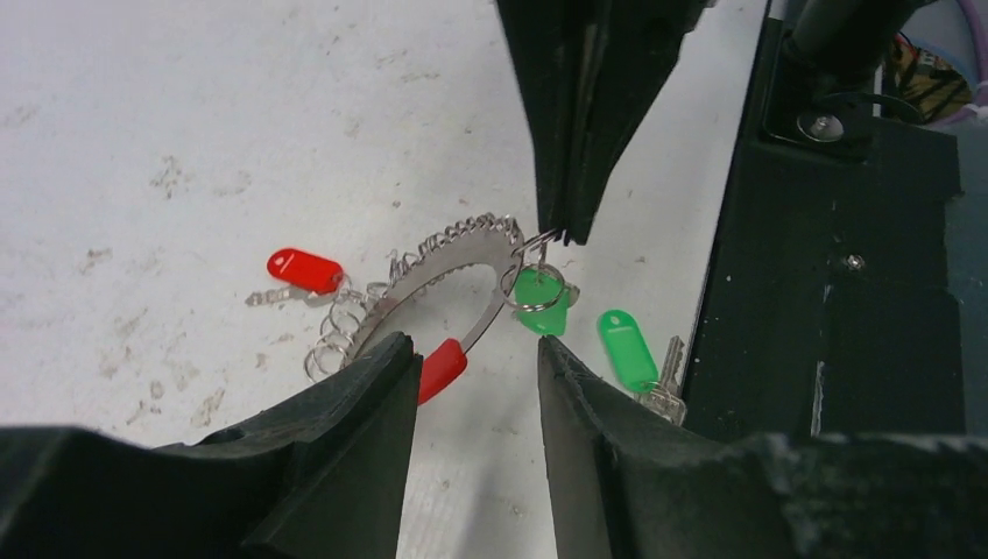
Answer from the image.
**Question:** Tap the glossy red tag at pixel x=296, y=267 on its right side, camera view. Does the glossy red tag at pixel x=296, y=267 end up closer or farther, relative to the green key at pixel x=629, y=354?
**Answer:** farther

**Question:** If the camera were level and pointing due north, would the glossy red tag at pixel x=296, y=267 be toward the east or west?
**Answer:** west

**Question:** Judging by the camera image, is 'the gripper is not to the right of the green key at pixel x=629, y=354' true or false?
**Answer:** true

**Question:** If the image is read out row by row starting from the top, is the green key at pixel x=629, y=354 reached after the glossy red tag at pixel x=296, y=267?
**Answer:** yes

